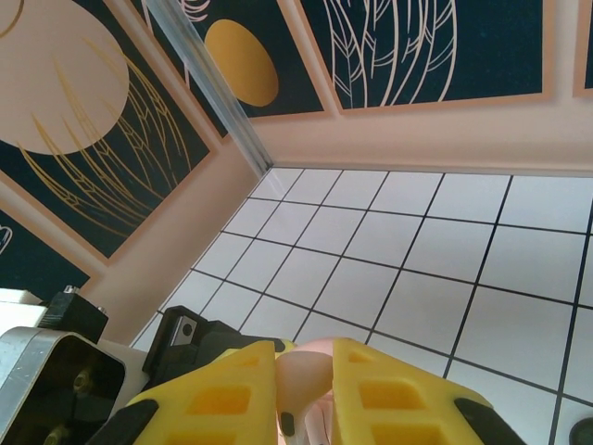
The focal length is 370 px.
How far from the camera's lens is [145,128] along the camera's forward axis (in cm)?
69.6

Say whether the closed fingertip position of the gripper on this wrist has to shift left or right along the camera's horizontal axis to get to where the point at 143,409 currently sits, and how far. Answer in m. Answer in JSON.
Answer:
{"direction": "left", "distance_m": 0.028}

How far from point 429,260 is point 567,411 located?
220 mm

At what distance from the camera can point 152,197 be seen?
72.2cm

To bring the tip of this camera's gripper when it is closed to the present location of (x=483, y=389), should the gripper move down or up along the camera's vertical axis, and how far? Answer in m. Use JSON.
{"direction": "down", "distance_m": 0.133}

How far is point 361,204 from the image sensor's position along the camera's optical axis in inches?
25.21

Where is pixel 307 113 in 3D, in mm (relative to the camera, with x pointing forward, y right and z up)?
(721, 22, 222)

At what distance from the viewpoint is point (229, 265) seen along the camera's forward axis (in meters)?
0.684

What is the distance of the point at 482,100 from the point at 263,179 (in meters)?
0.476

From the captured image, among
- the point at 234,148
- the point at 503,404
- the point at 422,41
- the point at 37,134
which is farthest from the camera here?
the point at 234,148

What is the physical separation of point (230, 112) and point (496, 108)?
53.2cm

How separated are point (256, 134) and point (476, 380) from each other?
672mm

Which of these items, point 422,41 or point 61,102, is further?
point 61,102

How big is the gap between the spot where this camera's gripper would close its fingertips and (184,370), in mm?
87

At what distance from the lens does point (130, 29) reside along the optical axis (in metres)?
0.650

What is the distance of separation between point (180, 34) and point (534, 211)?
2.242 ft

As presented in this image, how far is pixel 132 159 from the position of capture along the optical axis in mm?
685

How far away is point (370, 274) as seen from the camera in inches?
20.87

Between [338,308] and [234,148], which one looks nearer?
[338,308]

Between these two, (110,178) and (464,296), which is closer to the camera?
(464,296)

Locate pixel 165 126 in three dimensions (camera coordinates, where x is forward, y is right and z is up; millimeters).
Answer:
(726, -260, 199)

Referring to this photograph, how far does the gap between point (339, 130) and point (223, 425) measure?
694 mm

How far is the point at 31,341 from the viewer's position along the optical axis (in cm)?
11.4

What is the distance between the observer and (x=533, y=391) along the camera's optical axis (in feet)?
1.155

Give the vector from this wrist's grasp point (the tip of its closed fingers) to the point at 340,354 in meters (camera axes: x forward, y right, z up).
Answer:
(-0.013, 0.008, 0.006)

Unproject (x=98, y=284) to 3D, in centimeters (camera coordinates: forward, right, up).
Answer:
(66.2, -36.0, -10.5)

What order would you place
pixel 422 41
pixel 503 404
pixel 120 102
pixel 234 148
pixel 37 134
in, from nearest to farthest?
pixel 503 404 < pixel 422 41 < pixel 37 134 < pixel 120 102 < pixel 234 148
